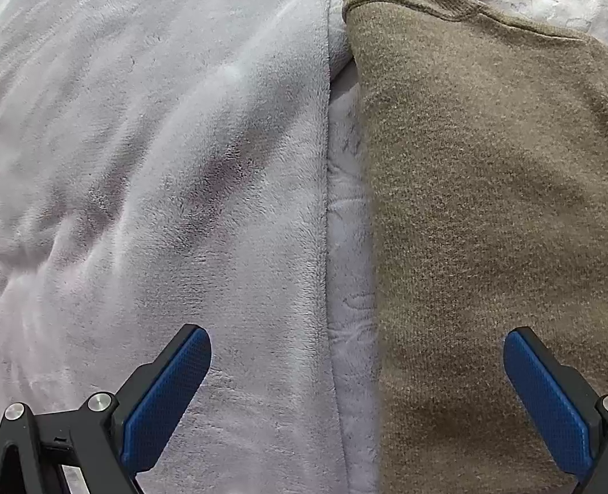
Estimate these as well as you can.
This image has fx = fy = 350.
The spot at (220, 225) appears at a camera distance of 19.8 cm.
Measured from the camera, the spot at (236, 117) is 19.0 cm away.
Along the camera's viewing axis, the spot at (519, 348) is 8.6 cm out.
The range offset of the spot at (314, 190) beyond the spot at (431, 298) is 5.0 cm.
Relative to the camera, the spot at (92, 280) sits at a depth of 20.3 cm.
